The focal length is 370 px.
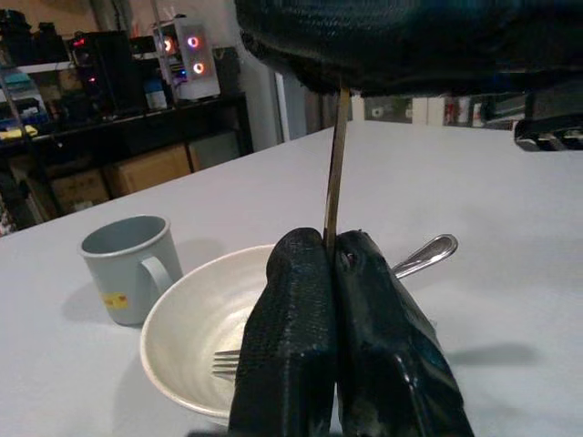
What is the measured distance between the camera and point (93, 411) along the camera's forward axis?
0.259 meters

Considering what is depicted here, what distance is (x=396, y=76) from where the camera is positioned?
6.6 cm

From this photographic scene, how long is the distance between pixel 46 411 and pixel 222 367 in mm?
130

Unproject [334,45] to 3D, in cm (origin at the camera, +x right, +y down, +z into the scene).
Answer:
(0.7, -3.0, 6.4)

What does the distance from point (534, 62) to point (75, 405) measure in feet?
1.064

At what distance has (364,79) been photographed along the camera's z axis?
0.221 ft

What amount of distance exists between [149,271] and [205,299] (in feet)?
0.172

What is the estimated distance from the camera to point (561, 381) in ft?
0.781

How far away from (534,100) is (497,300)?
0.226m

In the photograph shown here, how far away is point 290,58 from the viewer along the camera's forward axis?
73 millimetres

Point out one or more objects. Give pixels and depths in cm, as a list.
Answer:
- fork (427, 256): 24.1 cm

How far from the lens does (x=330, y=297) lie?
6.7 cm

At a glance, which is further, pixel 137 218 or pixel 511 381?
pixel 137 218

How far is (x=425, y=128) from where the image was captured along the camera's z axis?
0.891m

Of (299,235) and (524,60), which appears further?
(299,235)

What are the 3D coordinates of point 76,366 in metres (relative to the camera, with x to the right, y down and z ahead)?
(-0.175, 0.118, 0.299)

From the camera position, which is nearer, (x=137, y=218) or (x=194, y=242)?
(x=137, y=218)

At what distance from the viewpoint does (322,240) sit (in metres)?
0.088
